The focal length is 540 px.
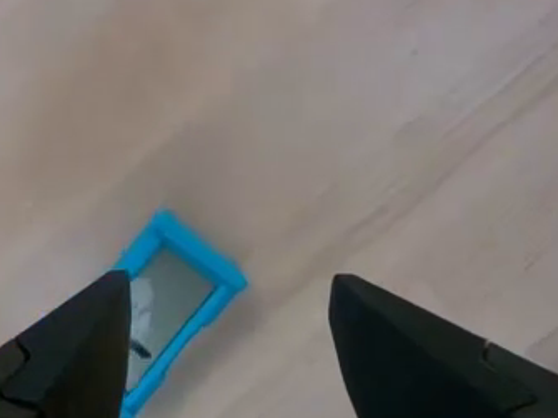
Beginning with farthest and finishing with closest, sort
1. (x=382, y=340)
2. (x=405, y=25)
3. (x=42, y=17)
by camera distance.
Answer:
(x=405, y=25), (x=42, y=17), (x=382, y=340)

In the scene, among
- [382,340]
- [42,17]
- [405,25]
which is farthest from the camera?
[405,25]

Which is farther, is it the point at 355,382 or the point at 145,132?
the point at 145,132

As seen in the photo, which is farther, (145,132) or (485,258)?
(485,258)

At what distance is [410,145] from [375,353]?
4.77 inches

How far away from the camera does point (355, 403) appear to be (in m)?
0.098

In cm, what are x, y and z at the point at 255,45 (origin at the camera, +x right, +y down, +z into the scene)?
(-0.9, -5.6, 18.6)

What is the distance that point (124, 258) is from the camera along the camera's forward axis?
0.594ft

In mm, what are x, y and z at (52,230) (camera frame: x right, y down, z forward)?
(-80, 8, 180)

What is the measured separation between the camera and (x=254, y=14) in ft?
0.605

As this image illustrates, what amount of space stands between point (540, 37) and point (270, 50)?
0.092 metres

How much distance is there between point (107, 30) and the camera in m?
0.177

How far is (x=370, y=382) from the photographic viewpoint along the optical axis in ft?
0.302

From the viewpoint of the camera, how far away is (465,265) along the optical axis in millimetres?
206

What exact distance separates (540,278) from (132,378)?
5.90 inches

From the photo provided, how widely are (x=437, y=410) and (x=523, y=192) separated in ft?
0.493

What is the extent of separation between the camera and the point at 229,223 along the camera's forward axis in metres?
0.191

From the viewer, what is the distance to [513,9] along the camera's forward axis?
199mm

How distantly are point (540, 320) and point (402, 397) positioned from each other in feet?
0.496

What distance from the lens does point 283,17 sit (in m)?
0.186

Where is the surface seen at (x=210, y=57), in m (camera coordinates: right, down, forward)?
(-0.024, -0.052, 0.183)

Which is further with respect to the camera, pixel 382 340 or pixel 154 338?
pixel 154 338

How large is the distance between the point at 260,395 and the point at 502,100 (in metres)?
0.134
